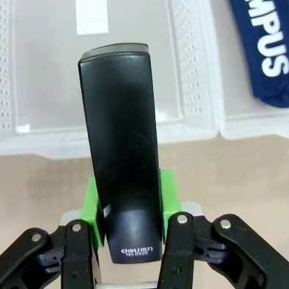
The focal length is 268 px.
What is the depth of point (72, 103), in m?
0.290
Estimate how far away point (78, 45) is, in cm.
29.1
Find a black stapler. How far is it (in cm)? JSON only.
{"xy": [121, 157], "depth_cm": 10.5}
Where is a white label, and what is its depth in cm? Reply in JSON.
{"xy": [91, 12], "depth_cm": 29.1}
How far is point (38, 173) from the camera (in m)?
0.293
